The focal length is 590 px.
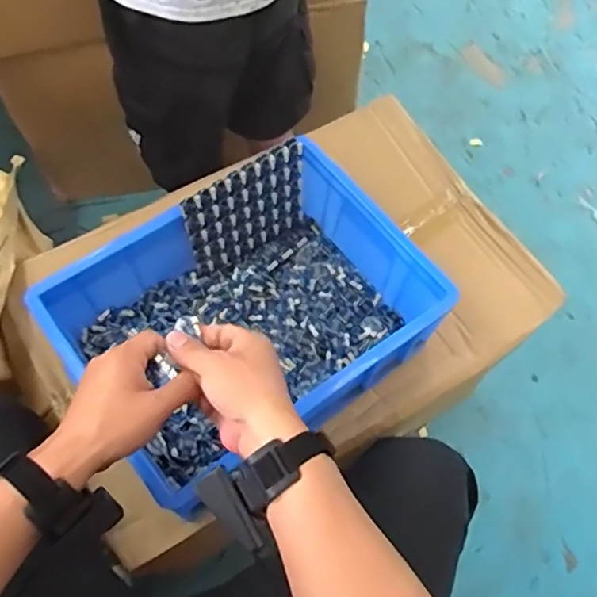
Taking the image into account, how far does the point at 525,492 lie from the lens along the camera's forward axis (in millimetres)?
1117

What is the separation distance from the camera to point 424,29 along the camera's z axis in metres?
1.644

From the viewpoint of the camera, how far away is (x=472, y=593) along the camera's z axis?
105.0 centimetres

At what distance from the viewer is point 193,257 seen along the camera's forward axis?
77.9 centimetres

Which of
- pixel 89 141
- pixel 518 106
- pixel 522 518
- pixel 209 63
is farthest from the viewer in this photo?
pixel 518 106

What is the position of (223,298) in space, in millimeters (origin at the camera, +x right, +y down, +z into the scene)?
(-100, 0, 796)

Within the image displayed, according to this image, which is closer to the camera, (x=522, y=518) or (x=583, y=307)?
(x=522, y=518)

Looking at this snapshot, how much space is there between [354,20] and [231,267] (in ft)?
1.808

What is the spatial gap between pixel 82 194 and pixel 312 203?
28.21 inches

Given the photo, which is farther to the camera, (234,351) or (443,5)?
(443,5)

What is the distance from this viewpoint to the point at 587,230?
1.392 meters

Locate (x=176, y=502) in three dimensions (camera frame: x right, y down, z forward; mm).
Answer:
(-118, 197, 573)

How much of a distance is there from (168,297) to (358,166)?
1.186ft

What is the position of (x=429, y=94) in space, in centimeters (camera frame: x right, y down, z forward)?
(34.0, -53.0, 154.9)

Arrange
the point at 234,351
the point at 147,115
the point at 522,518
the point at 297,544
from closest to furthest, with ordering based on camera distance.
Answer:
the point at 297,544 < the point at 234,351 < the point at 147,115 < the point at 522,518

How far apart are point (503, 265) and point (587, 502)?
561 mm

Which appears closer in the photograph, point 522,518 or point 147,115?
point 147,115

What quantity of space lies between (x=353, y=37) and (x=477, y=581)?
3.312 ft

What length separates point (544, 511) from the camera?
43.33 inches

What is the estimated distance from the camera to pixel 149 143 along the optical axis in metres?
1.017

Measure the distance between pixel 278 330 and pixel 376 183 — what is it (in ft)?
0.973

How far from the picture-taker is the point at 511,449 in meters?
1.151

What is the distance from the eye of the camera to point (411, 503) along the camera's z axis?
590 mm
